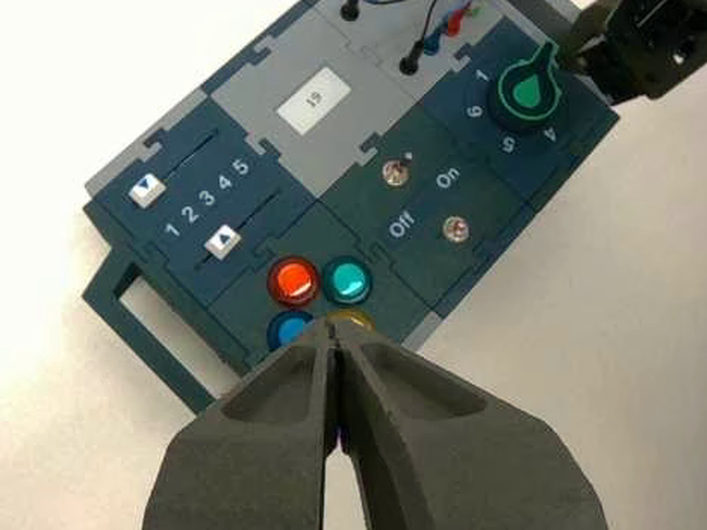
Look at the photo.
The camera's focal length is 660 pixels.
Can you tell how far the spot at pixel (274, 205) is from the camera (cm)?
40.6 cm

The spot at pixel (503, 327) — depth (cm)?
51.5 cm

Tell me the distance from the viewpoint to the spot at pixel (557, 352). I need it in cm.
52.0 cm

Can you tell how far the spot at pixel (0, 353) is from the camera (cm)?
44.1 cm

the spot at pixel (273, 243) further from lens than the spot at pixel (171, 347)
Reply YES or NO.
NO

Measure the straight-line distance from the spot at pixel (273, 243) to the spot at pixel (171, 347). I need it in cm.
12.5 cm

